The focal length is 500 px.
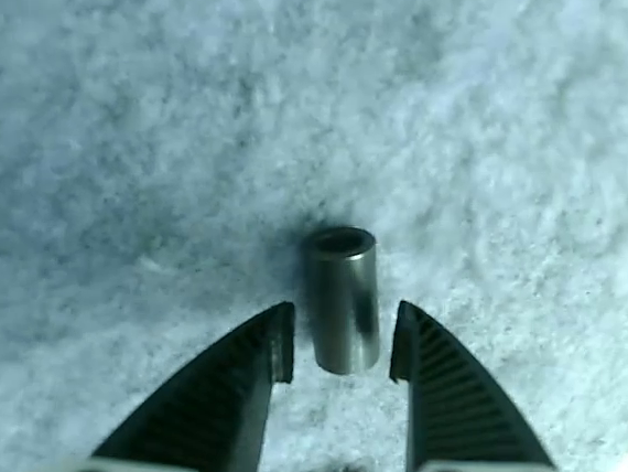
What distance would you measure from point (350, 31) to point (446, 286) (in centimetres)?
7.4

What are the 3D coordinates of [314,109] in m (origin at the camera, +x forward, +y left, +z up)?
(0.113, 0.000, 0.029)

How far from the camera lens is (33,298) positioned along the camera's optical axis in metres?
0.12

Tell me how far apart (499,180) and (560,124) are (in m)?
0.02

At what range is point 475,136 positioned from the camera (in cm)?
12.5

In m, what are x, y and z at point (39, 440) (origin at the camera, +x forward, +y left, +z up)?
(0.129, 0.069, -0.051)

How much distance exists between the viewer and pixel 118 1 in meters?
0.10

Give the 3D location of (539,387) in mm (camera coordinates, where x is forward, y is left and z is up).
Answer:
(167, -76, -51)

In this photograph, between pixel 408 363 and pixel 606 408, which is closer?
pixel 408 363

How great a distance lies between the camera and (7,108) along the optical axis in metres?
0.10

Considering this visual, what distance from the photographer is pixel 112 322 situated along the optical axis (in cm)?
12.2

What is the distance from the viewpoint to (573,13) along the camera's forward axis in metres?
0.12

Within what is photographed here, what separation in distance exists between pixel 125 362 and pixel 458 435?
0.08 meters

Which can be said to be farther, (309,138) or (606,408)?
(606,408)

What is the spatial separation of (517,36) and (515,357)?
3.84 inches

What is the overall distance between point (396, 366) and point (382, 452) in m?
0.07

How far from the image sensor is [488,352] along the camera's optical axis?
155mm

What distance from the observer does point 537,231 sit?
0.14 meters

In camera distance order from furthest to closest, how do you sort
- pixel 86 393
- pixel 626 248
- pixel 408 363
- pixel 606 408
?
pixel 606 408, pixel 626 248, pixel 86 393, pixel 408 363

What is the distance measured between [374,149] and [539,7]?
5.1 cm

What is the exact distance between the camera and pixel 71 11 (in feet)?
0.31

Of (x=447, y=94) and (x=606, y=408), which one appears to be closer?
(x=447, y=94)

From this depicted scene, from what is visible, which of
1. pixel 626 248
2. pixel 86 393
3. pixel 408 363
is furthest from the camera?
pixel 626 248
